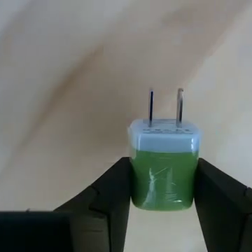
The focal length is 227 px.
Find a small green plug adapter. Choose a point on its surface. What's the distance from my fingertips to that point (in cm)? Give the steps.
Where the fingertips would meet: pixel (160, 167), depth: about 11.0 cm
Small green plug adapter: pixel (163, 164), depth: about 9.3 cm
Ahead = object depth - fingertip depth = 9.3 - 11.0 = -1.7 cm
Right of the fingertips: about 0.0 cm
Down from the fingertips: about -0.4 cm
Total distance = sqrt(ahead^2 + right^2 + down^2) = sqrt((-1.7)^2 + 0.0^2 + (-0.4)^2) = 1.7 cm
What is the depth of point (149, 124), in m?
0.103
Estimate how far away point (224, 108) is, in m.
0.141
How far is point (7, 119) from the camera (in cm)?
11.0
